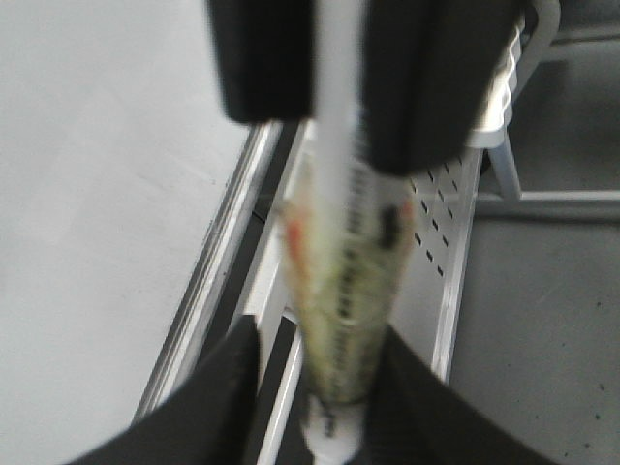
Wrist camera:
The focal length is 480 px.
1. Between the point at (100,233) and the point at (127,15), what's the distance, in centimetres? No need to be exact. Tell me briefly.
9 cm or so.
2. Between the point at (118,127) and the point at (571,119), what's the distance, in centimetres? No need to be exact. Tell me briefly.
104 cm or so.
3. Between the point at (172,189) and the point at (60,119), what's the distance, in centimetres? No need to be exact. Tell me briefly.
5 cm or so.
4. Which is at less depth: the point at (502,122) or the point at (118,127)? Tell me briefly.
The point at (118,127) is nearer.
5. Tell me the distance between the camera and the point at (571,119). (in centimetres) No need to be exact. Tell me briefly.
101 cm from the camera.
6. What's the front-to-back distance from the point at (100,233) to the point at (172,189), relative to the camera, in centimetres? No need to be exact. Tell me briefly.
Close to 3 cm.
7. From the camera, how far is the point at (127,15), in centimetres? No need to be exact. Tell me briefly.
Estimated at 19 cm.
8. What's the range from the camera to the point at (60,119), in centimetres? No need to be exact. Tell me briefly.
The camera is 17 cm from the point at (60,119).
